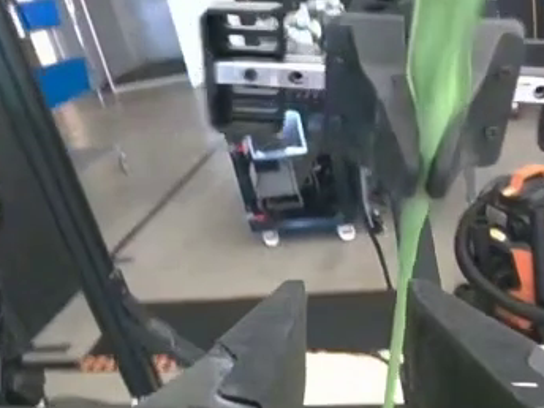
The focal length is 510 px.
How far is the spot at (73, 71) from where the picture was taken?
a. 8.5 m b. 1.0 m c. 4.2 m d. 2.0 m
=> c
Judge whether the spot at (143, 279) lies more than 5.5 m away from the camera.
a. Yes b. No
=> b
Does the spot at (402, 139) sit beyond the 0.3 m mark from the camera?
a. Yes b. No
=> b
Along the viewing direction, how far away is the spot at (54, 212)?
a. 0.9 m b. 0.6 m
=> b
Between the spot at (73, 71) and the spot at (21, 279), what's the distance?
a. 3.7 m b. 2.2 m
=> b
i need the depth for the spot at (29, 260)
a. 2.7 m b. 5.0 m
=> a
Guess how far the spot at (40, 306) is from the lens.
a. 4.9 m b. 8.8 m c. 2.7 m
=> c
